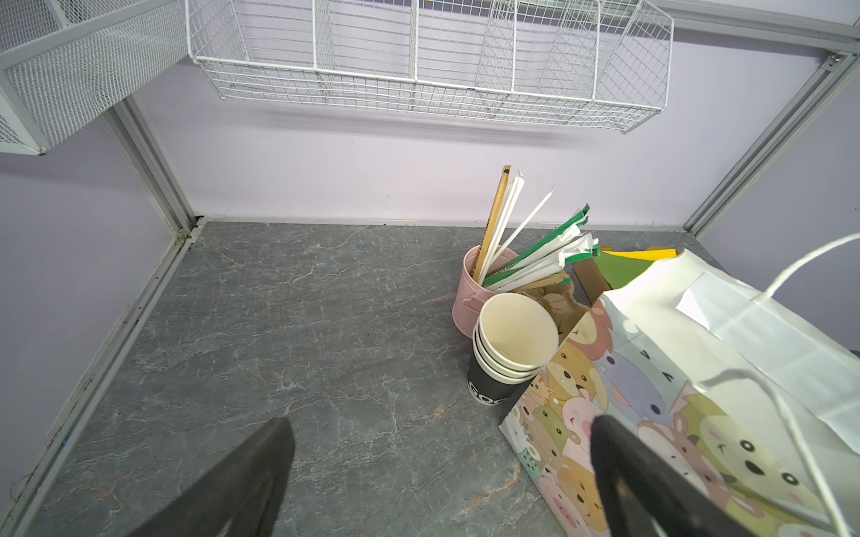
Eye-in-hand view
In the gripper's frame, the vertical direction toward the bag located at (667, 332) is down.
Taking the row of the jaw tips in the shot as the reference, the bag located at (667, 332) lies above it.
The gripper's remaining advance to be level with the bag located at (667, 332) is 0.090 m.
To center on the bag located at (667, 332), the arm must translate right.
